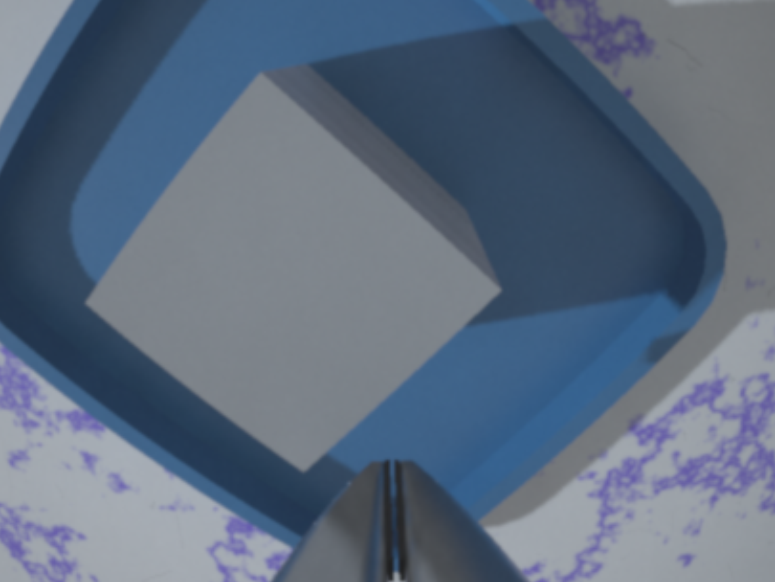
**Tell the distance of the fingers tips to the cube. (in cm)**
5.5 centimeters

**To get my fingers lined up with the tray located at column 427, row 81, which way and how far do I move sideways? (in cm)**
1.0 centimeters right

**How far must I push the gripper forward so the fingertips line up with the tray? (in cm)**
4.6 centimeters

**Given the gripper's current pointing direction, how far ahead of the fingertips is point column 707, row 14? (in cm)**
4.8 centimeters

**Where is point column 707, row 14 left-right relative to the gripper fingers, and how far? (in cm)**
8.6 centimeters right

